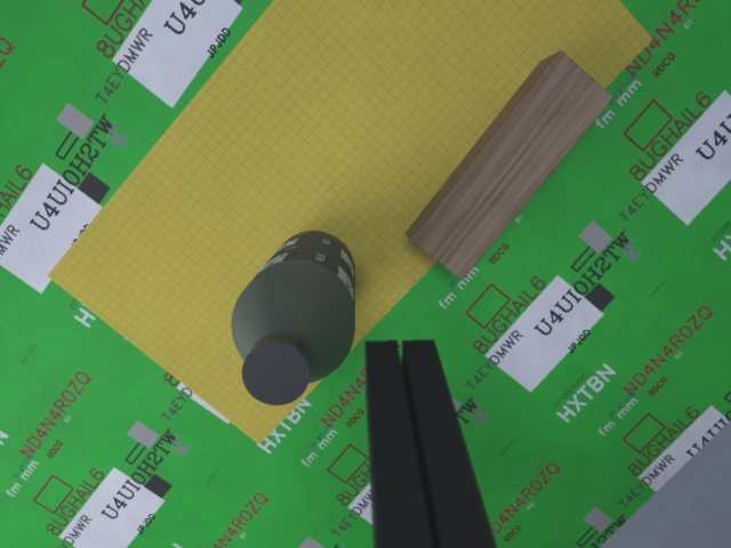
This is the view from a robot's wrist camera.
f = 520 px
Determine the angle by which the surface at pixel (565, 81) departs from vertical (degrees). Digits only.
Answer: 90
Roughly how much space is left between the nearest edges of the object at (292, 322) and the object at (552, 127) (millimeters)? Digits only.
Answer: 48
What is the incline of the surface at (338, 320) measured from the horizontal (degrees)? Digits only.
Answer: 63
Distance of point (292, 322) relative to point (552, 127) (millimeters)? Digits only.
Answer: 246
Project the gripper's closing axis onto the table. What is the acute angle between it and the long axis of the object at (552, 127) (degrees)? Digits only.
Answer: 52
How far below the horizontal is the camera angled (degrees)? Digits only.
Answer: 78
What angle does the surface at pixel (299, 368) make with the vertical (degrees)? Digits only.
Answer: 90
